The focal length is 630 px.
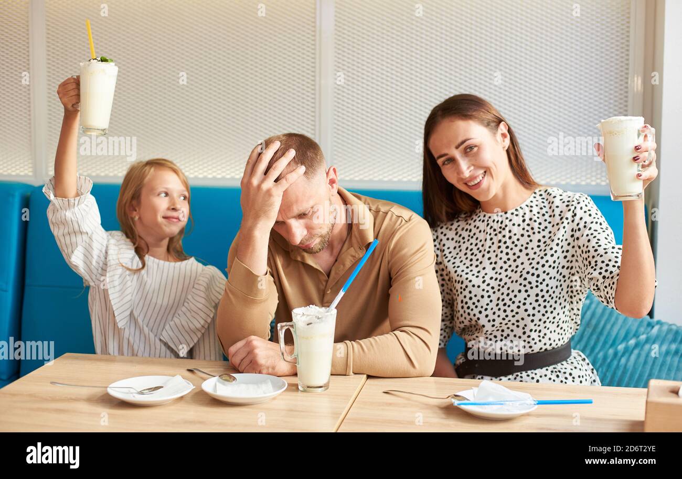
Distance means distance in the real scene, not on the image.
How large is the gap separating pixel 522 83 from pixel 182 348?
4.90 ft

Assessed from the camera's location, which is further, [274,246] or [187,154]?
[187,154]

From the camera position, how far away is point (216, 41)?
2436 mm

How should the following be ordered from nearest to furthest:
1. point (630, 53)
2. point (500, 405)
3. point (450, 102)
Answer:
point (500, 405), point (450, 102), point (630, 53)

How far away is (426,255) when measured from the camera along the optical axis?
1.53 metres

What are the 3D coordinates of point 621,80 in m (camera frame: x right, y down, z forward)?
(0.99, -0.56, 2.22)

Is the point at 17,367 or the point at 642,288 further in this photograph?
the point at 17,367

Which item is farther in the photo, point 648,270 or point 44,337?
point 44,337

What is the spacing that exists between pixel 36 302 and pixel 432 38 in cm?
176

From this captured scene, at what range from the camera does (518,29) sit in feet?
7.38

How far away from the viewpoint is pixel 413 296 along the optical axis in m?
1.42

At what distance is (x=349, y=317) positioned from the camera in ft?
5.23

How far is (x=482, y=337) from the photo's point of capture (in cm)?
172

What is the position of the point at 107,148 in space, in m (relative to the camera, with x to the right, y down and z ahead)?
(-0.96, -0.37, 2.58)

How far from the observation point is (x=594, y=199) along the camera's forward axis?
2.11 meters

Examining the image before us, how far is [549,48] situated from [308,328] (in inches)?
62.6

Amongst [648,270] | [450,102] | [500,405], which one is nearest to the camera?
[500,405]

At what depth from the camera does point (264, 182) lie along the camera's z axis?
138cm

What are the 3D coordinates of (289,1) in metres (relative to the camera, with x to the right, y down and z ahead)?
(-0.20, -0.91, 2.38)

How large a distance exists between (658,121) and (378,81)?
978 millimetres

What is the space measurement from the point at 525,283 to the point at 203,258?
114 cm

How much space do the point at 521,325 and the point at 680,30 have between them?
3.82ft

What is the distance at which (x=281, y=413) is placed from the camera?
1.05 metres
